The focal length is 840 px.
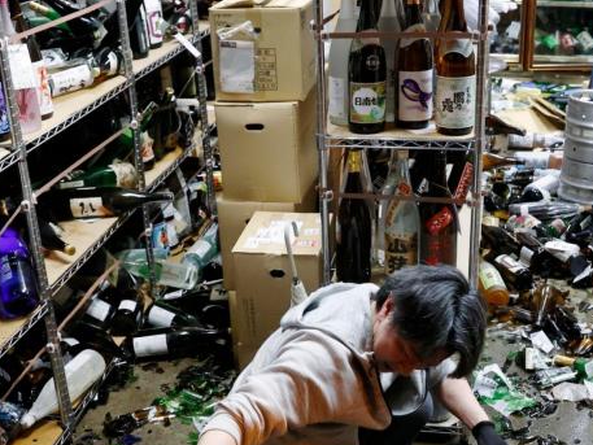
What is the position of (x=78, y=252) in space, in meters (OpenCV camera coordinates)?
(-0.80, 0.11, 3.10)

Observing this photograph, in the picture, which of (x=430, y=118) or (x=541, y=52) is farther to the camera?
(x=541, y=52)

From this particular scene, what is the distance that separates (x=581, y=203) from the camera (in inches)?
186

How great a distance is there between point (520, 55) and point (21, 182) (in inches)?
246

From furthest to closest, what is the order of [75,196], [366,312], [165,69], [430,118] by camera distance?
[165,69], [75,196], [430,118], [366,312]

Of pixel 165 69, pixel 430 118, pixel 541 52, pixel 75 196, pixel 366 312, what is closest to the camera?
pixel 366 312

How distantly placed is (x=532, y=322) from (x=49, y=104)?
218cm

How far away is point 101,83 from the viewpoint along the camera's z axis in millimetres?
3406

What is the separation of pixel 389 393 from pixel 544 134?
166 inches

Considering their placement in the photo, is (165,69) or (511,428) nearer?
(511,428)

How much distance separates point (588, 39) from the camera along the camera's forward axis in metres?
7.91

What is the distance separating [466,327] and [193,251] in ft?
7.96

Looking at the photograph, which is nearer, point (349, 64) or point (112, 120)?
point (349, 64)

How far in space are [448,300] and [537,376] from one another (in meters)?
1.65

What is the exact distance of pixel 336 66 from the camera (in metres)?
2.94

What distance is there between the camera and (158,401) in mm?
3183

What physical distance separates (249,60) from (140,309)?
1171 millimetres

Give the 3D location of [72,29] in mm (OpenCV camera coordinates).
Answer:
(-927, -797, 3553)

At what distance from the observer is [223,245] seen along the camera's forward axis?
3.56m

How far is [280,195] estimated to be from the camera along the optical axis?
11.1ft

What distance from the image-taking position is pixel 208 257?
4.10 metres

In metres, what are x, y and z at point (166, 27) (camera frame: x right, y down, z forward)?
(-0.62, -0.93, 4.11)

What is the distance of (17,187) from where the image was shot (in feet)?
10.3
